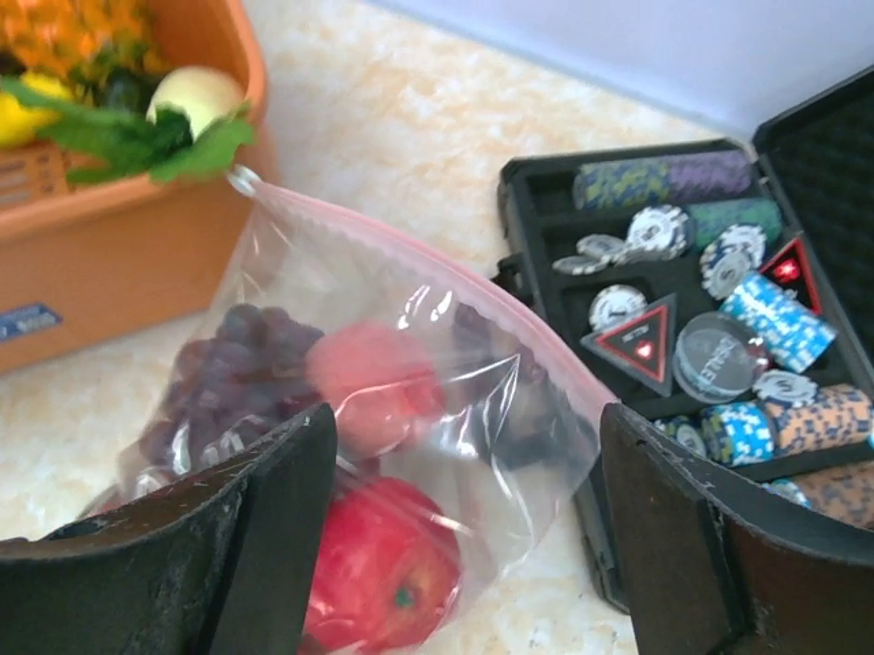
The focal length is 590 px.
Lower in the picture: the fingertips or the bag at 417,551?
The bag at 417,551
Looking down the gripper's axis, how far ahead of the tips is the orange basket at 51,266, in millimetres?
154 millimetres
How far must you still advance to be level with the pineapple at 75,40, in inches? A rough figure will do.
11 inches
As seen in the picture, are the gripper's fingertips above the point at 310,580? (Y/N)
Y
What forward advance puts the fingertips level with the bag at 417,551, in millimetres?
8 millimetres
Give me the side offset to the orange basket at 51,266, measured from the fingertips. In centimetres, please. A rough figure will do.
23 centimetres left
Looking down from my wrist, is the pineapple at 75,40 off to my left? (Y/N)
Y
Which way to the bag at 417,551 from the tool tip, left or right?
Left
